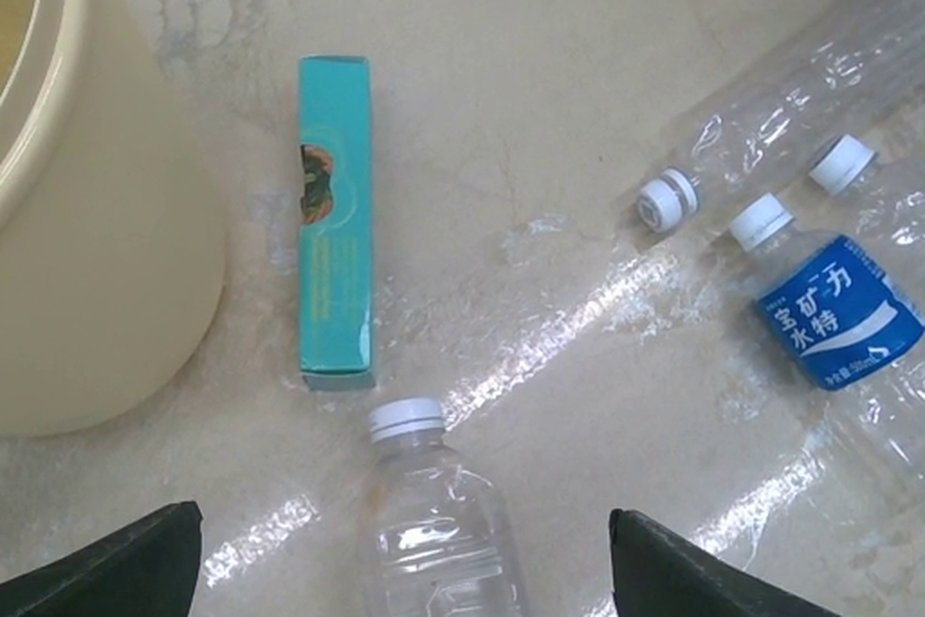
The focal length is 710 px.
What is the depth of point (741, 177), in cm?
41.6
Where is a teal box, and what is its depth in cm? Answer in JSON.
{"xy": [334, 83], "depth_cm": 40.0}
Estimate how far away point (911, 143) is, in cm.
46.2
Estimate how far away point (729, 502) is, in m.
0.42
